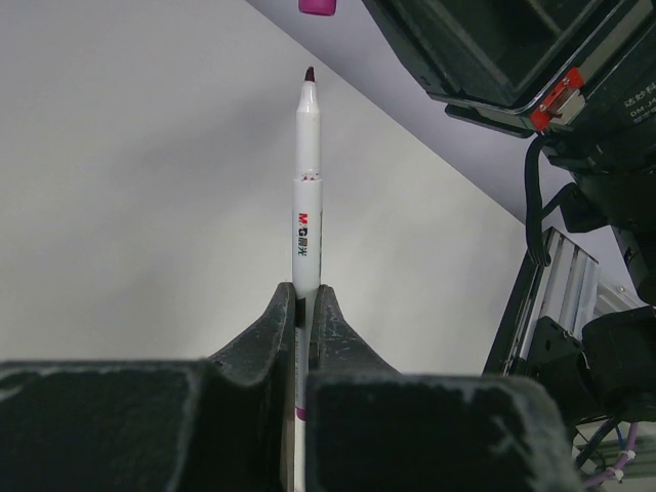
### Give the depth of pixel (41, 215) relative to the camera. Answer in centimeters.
34.0 centimeters

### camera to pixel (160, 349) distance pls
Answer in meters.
0.321 meters

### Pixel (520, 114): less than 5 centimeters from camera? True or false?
false

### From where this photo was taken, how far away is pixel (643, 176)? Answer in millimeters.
169 millimeters

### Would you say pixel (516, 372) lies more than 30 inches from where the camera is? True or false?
false

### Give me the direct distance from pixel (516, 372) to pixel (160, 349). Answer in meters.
0.376 meters

